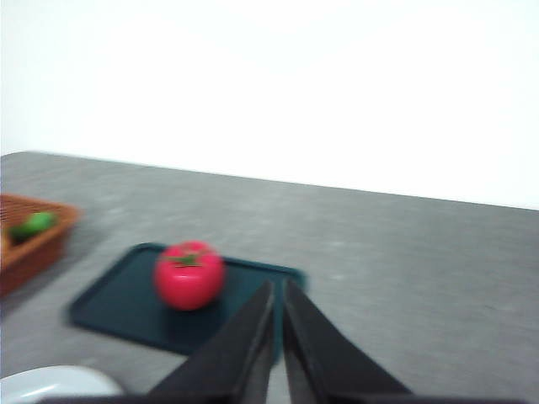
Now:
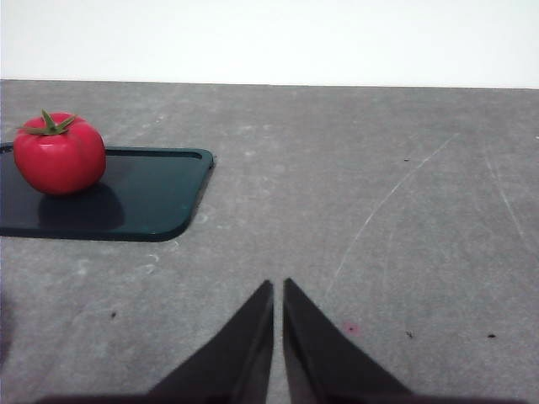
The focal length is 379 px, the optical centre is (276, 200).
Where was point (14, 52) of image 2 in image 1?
[153, 147]
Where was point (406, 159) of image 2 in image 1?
[489, 305]
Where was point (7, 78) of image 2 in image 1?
[144, 165]
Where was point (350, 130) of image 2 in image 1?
[436, 259]
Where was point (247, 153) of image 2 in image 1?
[337, 277]
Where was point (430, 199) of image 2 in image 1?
[510, 363]
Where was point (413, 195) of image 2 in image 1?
[492, 355]
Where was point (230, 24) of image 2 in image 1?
[331, 140]
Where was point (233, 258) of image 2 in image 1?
out of view
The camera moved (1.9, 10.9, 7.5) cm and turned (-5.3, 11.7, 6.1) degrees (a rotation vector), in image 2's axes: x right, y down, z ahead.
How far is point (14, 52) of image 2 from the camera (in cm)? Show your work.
Same point in image 1: (153, 147)
Lens distortion: small
Corrected for the turn = (153, 147) rotated by (5.3, -11.7, -6.1) degrees = (49, 123)
Parallax in y = 123 - 52 = 71 px
Pixels from centre = 123 - 200 = -77 px
Depth = (focal length * move down - pixels from centre * move ahead) / parallax = (379 * 10.9 - (-77) * 7.5) / 71 = (4131.1 - (-577.5)) / 71 = 4708.6 / 71 = 66.3 cm
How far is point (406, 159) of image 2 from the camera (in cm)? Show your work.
Same point in image 1: (489, 305)
Lens distortion: small
Corrected for the turn = (489, 305) rotated by (5.3, -11.7, -6.1) degrees = (401, 244)
Parallax in y = 244 - 159 = 85 px
Pixels from centre = 244 - 200 = 44 px
Depth = (focal length * move down - pixels from centre * move ahead) / parallax = (379 * 10.9 - 44 * 7.5) / 85 = (4131.1 - 330) / 85 = 3801.1 / 85 = 44.7 cm
